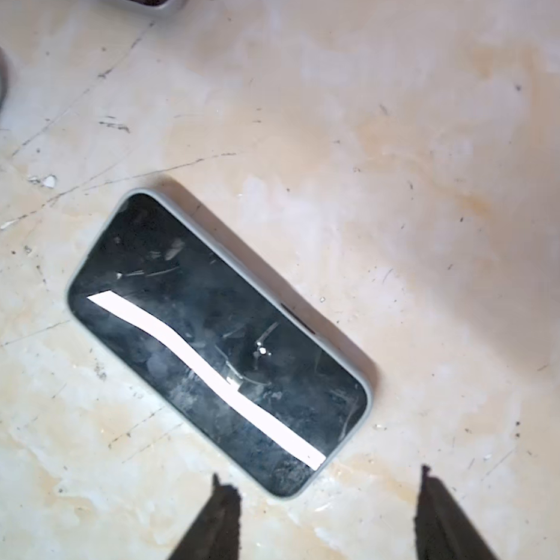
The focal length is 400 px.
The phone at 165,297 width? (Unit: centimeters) Around 7.4 cm
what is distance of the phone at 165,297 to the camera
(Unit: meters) Around 0.194 m
